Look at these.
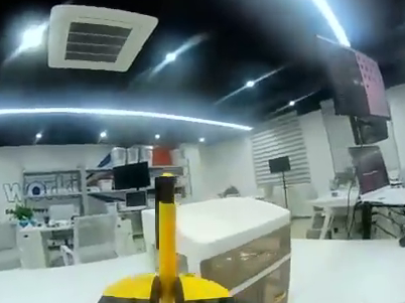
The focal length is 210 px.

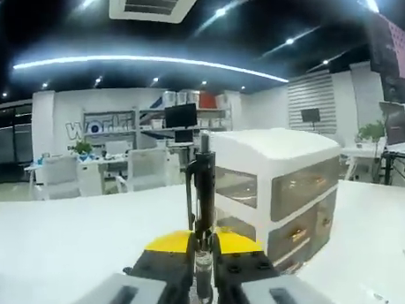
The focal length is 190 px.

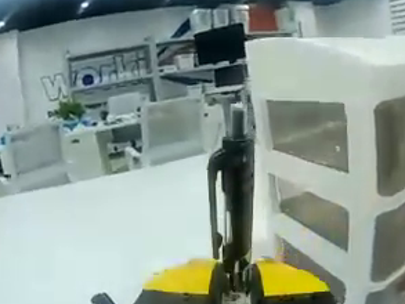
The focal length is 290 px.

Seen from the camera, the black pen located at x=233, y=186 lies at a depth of 0.10m.
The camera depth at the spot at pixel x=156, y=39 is 4.99m.
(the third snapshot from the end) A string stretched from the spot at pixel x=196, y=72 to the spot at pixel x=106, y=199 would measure 3.49m.
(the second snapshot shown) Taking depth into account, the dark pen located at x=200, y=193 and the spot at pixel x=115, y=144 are 3.64m apart.
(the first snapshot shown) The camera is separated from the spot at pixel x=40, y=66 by 2.01m.
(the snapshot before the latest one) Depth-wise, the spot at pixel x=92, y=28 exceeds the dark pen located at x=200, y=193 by 1.96m.
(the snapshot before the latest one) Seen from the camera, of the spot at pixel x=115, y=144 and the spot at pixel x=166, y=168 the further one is the spot at pixel x=115, y=144.
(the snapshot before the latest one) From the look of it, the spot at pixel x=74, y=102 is 4.10m from the camera.
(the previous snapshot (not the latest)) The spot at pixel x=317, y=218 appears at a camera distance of 0.27m.
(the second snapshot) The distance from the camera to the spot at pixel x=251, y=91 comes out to 5.84m.
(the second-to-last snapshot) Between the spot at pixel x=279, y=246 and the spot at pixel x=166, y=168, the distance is 1.87m.
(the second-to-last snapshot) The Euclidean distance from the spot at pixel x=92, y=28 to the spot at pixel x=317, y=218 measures 3.31m.
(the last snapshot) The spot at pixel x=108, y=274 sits 0.37m from the camera.
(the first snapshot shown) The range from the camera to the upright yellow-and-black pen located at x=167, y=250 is 0.10m.
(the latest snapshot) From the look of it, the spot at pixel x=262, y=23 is 4.99m from the camera.
